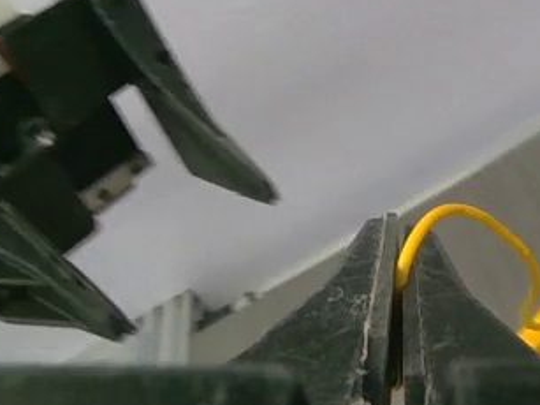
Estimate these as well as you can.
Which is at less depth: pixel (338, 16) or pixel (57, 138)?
pixel (57, 138)

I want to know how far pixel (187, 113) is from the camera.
34.4 cm

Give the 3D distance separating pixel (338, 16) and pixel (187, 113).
46.8 cm

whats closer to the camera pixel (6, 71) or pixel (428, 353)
pixel (428, 353)

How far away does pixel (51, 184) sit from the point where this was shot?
36.2 cm

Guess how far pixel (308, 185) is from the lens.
89.5 cm

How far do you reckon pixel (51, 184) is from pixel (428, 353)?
30.2 cm

